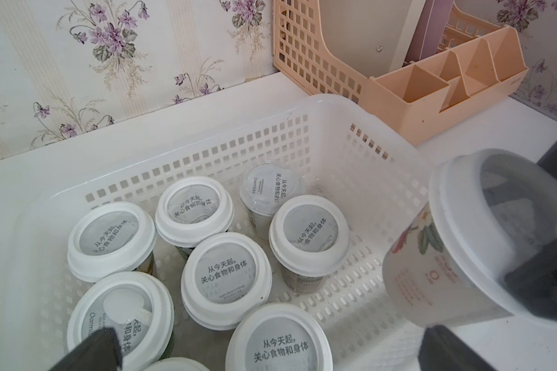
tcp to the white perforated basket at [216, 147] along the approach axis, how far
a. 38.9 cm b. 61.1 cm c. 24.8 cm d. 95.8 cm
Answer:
c. 24.8 cm
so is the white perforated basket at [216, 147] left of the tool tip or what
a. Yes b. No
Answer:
a. Yes
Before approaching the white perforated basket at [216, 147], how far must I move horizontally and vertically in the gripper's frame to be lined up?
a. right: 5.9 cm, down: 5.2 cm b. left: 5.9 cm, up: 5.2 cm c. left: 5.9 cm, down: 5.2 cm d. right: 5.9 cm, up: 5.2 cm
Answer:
c. left: 5.9 cm, down: 5.2 cm
